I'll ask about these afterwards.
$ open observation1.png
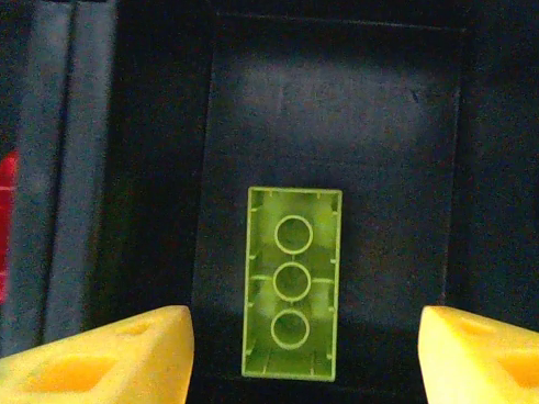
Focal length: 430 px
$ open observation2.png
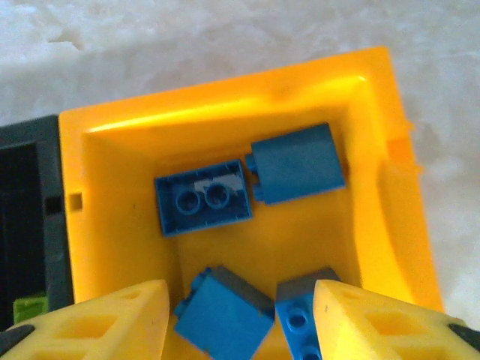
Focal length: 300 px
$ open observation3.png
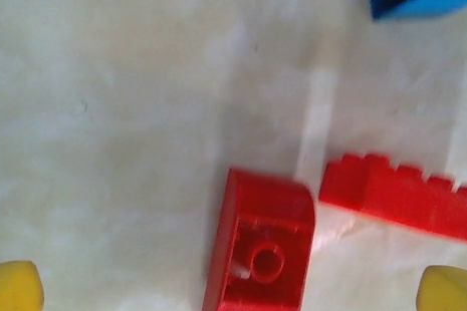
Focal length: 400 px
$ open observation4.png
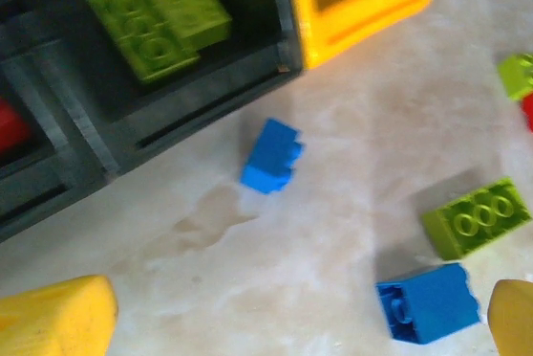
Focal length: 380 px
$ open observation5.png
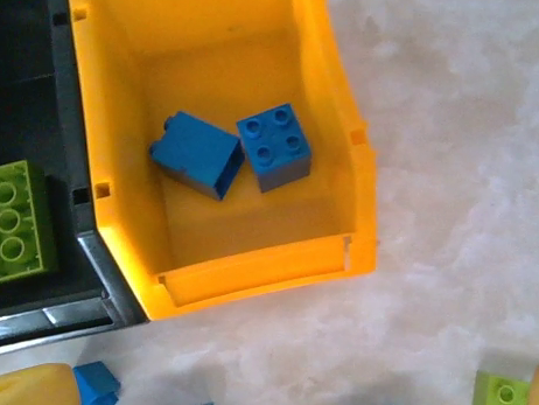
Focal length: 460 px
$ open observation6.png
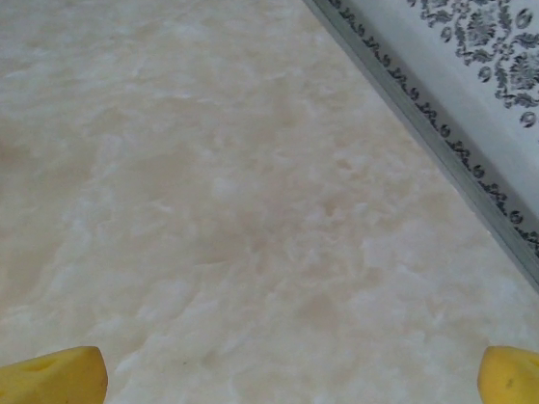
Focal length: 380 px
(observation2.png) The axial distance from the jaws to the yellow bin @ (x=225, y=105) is four centimetres.
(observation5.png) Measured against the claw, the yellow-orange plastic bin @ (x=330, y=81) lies right.
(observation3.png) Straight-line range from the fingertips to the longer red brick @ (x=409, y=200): nine centimetres.
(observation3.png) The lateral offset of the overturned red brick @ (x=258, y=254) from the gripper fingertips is one centimetre right.
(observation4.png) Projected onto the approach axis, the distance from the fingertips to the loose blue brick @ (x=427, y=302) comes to seven centimetres.
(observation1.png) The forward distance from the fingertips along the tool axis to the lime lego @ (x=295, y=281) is five centimetres.
